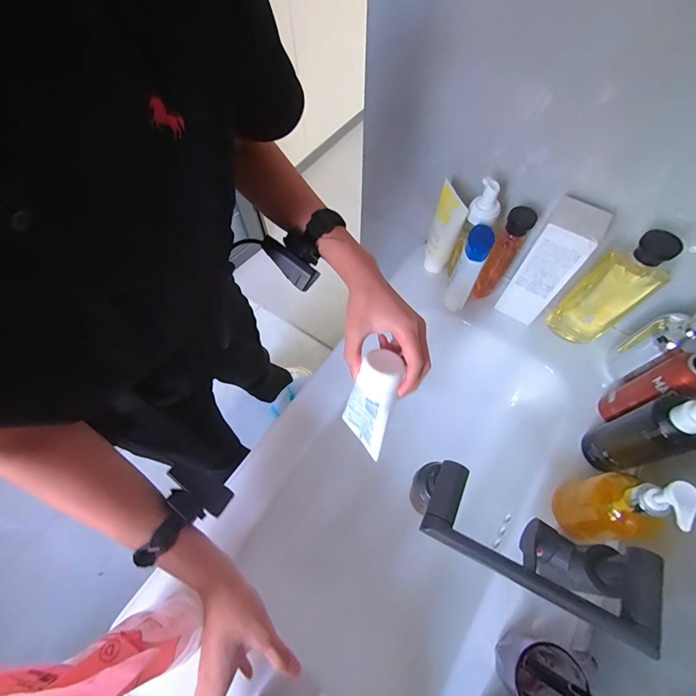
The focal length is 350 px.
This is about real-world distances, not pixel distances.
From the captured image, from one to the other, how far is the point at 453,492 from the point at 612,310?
42.1cm

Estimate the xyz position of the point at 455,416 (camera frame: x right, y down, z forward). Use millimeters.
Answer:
(199, 127, 649)

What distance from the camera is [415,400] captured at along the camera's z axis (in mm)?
687

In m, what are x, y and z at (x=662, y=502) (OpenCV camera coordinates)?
(0.304, 0.149, 0.340)

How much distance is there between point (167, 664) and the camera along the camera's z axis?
12.28 inches

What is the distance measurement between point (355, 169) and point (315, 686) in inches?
75.81

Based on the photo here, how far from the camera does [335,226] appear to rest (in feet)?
1.289

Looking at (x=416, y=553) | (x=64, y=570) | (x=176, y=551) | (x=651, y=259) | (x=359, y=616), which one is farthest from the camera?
(x=64, y=570)

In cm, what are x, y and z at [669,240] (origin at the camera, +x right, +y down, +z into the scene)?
(39.2, -13.1, 42.9)

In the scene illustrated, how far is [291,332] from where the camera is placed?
1.483 metres

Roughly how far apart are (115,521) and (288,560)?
29.4 cm

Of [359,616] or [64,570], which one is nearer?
[359,616]

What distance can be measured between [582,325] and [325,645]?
0.619m

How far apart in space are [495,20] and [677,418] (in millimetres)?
504

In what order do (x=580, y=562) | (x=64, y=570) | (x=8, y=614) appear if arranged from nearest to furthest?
(x=580, y=562)
(x=8, y=614)
(x=64, y=570)

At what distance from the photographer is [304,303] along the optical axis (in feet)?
5.962

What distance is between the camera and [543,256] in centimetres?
50.4

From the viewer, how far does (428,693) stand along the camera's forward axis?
413mm

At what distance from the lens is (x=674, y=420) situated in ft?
1.253

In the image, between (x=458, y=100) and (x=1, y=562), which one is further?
(x=1, y=562)

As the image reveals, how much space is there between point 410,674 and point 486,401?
1.308 feet

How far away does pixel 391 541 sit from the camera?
1.897 ft

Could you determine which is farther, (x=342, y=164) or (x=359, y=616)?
(x=342, y=164)
